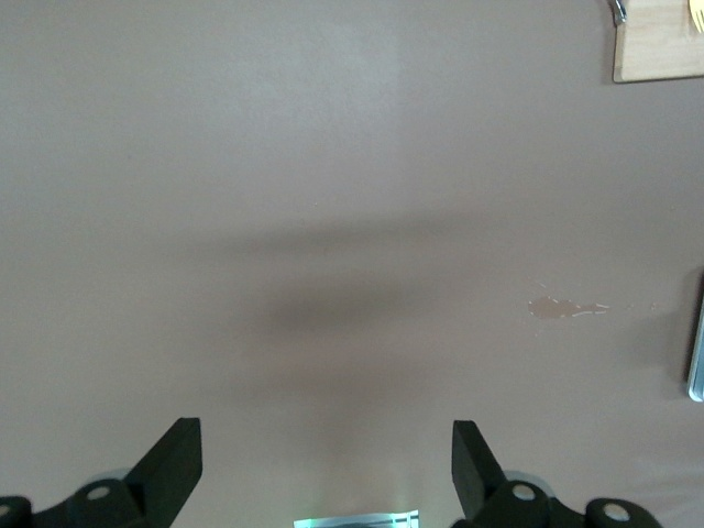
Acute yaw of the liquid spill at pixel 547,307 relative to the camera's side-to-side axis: 1 deg
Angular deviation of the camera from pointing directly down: 16 deg
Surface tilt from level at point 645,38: 0 deg
